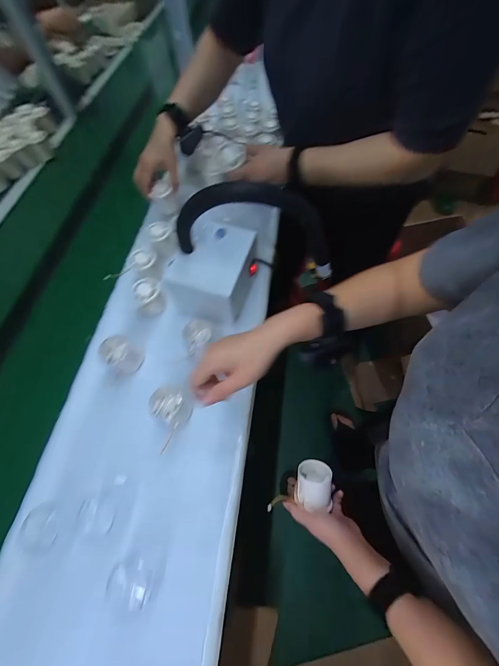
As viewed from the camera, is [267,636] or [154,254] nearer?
[154,254]

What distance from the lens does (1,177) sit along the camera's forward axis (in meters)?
0.801

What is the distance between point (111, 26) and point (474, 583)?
2.411m

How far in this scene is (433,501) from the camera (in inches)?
7.22

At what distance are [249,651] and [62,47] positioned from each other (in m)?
2.148

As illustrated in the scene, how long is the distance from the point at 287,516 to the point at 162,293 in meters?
0.992

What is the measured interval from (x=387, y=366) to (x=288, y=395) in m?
0.497

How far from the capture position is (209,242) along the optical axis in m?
0.531

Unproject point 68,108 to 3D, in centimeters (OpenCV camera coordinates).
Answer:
(-61.1, -75.7, 91.6)

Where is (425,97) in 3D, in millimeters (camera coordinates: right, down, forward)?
(255, -340, 392)

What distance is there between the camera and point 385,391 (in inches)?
48.67

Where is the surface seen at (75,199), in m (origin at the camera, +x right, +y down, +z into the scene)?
(-0.567, -0.434, 0.881)

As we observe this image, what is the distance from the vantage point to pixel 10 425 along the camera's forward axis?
2.090 ft

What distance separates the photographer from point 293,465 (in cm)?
112.4

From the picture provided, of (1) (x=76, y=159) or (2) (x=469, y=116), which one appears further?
(1) (x=76, y=159)

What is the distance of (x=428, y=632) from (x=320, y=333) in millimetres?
318

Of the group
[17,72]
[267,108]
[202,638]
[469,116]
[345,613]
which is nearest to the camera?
[202,638]

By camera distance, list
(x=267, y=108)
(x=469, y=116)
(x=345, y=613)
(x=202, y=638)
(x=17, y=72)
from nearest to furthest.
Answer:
(x=202, y=638), (x=469, y=116), (x=267, y=108), (x=345, y=613), (x=17, y=72)

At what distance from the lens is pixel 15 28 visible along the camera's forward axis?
0.761 meters

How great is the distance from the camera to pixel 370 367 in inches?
50.95

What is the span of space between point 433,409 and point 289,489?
99.8cm

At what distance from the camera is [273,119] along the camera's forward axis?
76.5 centimetres

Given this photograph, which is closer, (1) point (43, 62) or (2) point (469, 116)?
(2) point (469, 116)
